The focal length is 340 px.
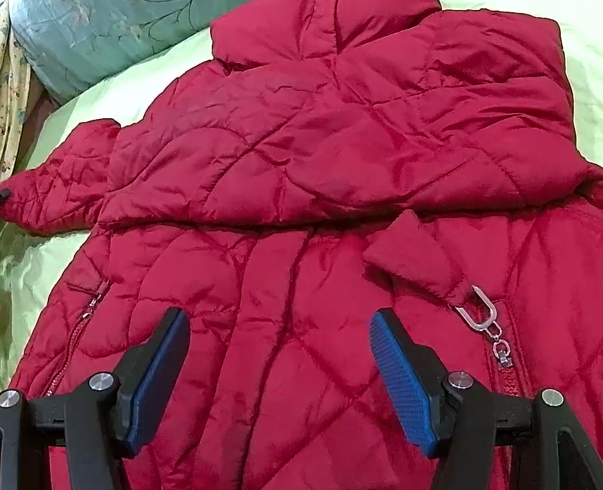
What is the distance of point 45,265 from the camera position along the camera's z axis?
374 mm

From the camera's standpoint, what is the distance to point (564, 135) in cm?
16.4

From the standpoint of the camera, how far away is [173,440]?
17.8 cm

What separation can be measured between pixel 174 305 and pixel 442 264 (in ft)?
0.56

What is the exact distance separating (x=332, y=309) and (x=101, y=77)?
2.293 ft

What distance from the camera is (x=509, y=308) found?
0.14 metres

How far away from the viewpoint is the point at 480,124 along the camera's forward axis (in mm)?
188

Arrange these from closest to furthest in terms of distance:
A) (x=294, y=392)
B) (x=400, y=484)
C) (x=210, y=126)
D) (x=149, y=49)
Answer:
(x=400, y=484), (x=294, y=392), (x=210, y=126), (x=149, y=49)

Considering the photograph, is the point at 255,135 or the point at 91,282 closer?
the point at 255,135

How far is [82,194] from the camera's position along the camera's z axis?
34.6cm

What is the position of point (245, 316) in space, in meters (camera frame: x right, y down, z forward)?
(-0.034, 0.045, 0.207)

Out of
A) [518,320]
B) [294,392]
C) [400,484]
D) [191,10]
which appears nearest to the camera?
[400,484]

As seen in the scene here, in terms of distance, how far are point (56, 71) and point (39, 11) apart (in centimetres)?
16.1

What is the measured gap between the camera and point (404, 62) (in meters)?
0.23

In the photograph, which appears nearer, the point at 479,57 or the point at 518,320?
the point at 518,320

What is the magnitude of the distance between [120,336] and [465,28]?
34.2 centimetres

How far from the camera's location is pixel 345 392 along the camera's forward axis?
155 millimetres

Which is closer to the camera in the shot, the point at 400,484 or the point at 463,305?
the point at 400,484

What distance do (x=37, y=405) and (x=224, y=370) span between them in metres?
0.14

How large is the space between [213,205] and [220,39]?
0.24 metres

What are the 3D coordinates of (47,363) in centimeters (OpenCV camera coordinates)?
(-23.2, 11.6, 24.1)

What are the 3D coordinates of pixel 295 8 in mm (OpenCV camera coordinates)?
(-2, -264, 320)

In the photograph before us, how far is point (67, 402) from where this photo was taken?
61 mm
